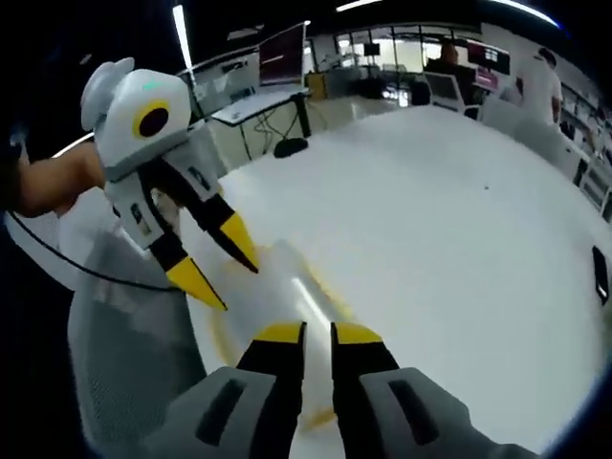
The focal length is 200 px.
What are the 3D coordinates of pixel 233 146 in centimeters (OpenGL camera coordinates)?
(-90.0, 96.8, -201.1)

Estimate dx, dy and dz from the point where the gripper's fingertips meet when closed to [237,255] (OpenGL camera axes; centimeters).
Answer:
(-7.4, 3.6, -3.0)

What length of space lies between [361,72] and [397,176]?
4.913 metres

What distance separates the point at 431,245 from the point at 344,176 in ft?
0.731

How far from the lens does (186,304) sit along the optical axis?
0.888ft

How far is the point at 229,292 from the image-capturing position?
0.864ft

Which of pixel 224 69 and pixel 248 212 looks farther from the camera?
pixel 224 69

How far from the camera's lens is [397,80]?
11.311 feet

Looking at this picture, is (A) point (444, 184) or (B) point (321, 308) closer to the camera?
(B) point (321, 308)

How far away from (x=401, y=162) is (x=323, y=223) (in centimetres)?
24.6

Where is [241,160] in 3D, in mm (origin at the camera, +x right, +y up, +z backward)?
(-814, 818, -2079)

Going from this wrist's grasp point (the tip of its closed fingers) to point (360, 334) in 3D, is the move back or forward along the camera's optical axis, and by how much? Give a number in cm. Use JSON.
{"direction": "back", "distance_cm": 3.6}

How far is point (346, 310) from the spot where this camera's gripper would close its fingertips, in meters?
0.101

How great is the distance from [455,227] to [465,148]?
1.154ft

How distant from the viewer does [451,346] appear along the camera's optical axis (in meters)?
0.159

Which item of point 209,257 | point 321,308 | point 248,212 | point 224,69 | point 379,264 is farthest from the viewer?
point 224,69

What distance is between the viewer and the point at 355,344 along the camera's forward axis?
0.083m

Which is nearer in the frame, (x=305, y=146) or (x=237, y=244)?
(x=237, y=244)

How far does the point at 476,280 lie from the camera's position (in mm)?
199

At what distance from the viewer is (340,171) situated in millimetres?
413

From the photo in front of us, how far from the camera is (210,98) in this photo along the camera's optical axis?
375.2cm

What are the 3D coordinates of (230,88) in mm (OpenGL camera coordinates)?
(-2090, 3645, -3841)

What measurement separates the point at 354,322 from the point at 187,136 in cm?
24.6

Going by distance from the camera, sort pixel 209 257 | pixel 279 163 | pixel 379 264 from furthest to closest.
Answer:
pixel 279 163, pixel 209 257, pixel 379 264

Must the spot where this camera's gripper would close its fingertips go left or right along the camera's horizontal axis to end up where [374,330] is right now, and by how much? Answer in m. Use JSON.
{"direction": "right", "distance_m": 0.055}

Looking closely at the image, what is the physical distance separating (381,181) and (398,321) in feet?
0.871

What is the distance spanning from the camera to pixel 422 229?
0.273 meters
